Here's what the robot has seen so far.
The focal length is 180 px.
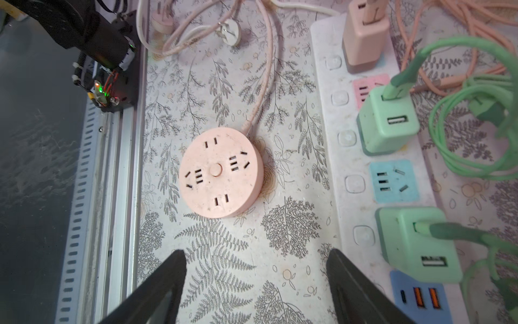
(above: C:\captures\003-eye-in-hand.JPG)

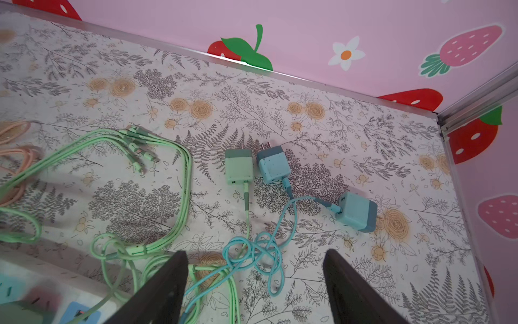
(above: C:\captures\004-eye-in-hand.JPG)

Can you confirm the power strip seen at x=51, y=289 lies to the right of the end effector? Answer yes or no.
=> no
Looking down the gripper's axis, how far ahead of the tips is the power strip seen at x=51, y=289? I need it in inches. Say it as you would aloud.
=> two inches
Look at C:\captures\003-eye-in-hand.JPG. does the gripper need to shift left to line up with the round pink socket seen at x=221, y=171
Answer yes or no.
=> yes
